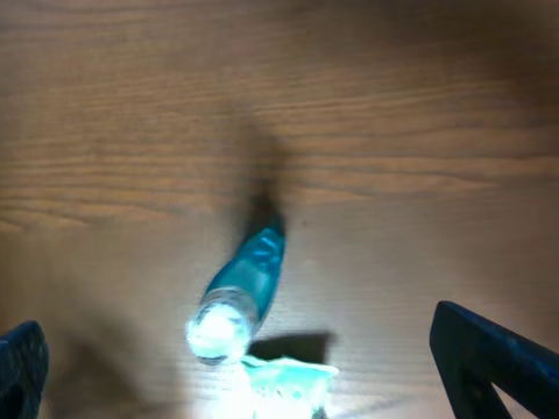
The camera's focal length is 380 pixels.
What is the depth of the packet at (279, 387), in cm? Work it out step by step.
Physical size: about 6.7 cm
Edge pixels: (250, 386), (327, 391)
Size in pixels = sqrt((327 - 250)^2 + (391 - 386)^2) = 77 px
Distance from the camera = focal length * physical size / size in pixels = 380 * 6.7 / 77 = 33.1 cm
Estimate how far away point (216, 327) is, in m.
0.187
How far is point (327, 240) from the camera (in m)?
0.339
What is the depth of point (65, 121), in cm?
38.2
